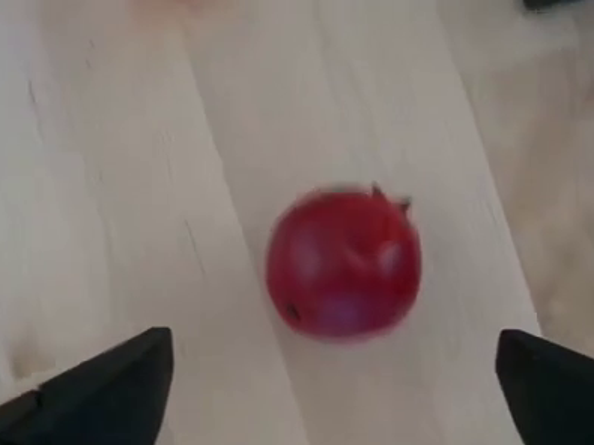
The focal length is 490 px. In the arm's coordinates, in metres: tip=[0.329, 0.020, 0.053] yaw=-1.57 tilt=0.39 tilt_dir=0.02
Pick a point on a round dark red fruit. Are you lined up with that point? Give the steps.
Round dark red fruit: at (345, 262)
Where the gripper would land: (330, 336)
Gap right in the image ≈ 0.003 m
Gap up in the image ≈ 0.021 m
Image right, in the arm's axes = (cos(yaw), sin(yaw)) = (cos(-1.57), sin(-1.57)) = (0.001, -1.000)
Image up, in the arm's axes = (-sin(yaw), cos(yaw)) = (1.000, 0.001)
Move = gap right * image right + gap up * image up = 0.003 * (0.001, -1.000) + 0.021 * (1.000, 0.001) = (0.021, -0.003) m
Goal = tip + move = (0.329, 0.020) + (0.021, -0.003) = (0.350, 0.017) m
Length of the move = sqrt(0.021^2 + (-0.003)^2) = 0.021 m
Lined up (within 0.02 m)? 0.021 >= 0.02, so no
